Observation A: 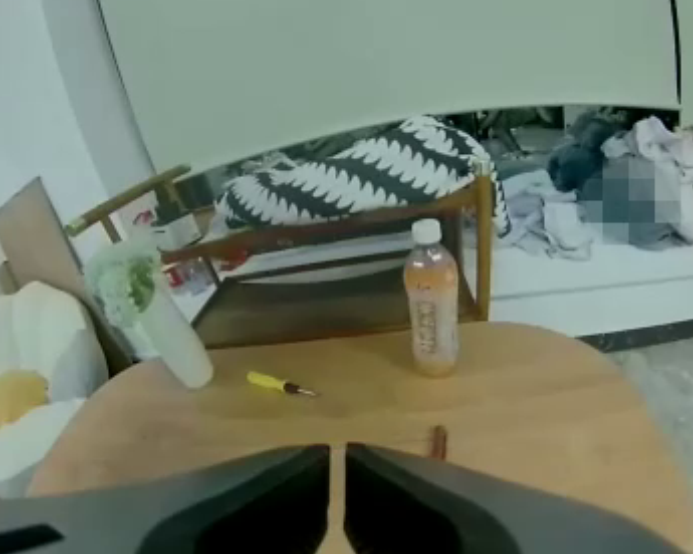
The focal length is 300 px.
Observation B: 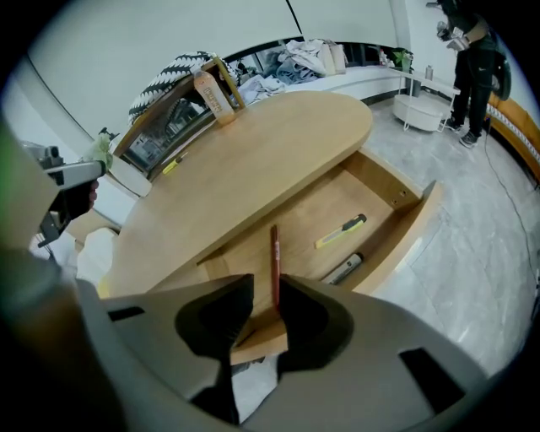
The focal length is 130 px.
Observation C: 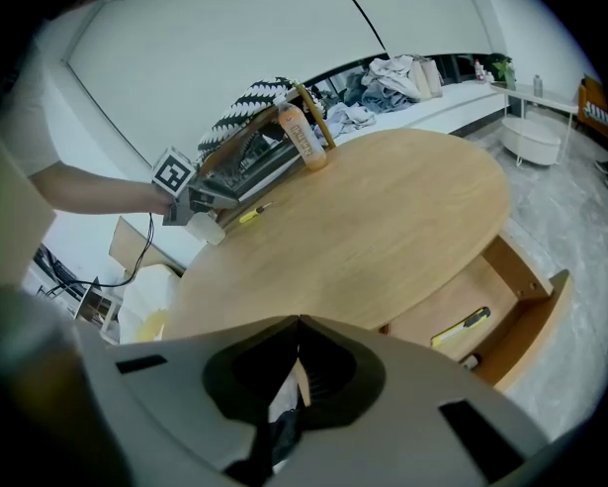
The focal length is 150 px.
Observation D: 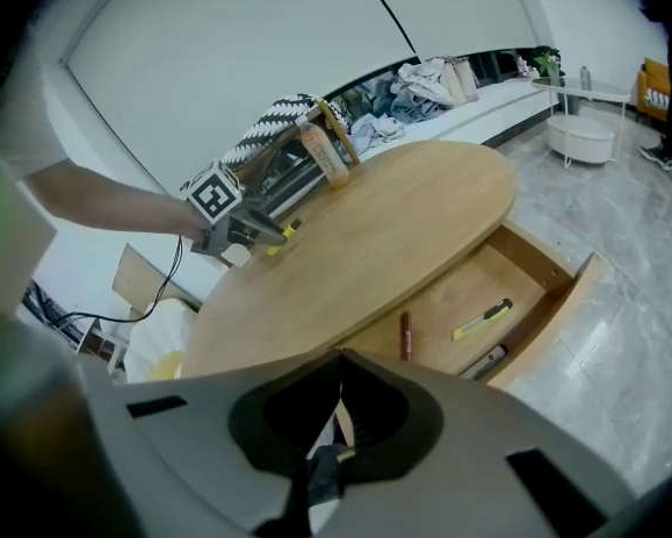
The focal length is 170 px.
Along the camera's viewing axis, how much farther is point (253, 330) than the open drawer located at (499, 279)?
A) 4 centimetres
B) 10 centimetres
B
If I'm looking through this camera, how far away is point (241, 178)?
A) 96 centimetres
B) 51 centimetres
B
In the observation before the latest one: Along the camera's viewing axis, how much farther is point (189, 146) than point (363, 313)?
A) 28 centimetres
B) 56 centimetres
B
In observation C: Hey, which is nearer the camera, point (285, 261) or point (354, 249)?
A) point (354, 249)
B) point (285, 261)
A
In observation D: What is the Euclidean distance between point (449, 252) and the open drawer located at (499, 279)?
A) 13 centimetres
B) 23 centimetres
A
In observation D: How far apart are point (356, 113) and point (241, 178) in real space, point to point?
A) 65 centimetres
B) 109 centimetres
B
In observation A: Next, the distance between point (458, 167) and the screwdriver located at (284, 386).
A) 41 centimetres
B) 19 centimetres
A
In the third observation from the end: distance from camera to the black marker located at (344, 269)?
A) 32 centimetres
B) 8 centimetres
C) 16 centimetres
C
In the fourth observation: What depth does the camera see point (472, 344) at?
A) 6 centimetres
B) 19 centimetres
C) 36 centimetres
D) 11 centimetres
B
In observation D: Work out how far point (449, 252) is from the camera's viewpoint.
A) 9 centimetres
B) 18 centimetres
B
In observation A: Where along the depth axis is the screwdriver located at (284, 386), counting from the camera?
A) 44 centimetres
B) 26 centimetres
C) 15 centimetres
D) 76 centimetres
A
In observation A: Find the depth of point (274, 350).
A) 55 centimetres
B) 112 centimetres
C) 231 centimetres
A
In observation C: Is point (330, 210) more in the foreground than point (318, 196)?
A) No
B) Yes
B
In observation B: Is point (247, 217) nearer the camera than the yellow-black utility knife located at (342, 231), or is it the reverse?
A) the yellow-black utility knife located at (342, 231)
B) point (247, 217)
B
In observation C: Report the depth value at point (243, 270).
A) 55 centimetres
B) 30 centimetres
B
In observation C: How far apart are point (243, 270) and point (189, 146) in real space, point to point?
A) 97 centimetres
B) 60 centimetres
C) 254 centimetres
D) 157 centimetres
A
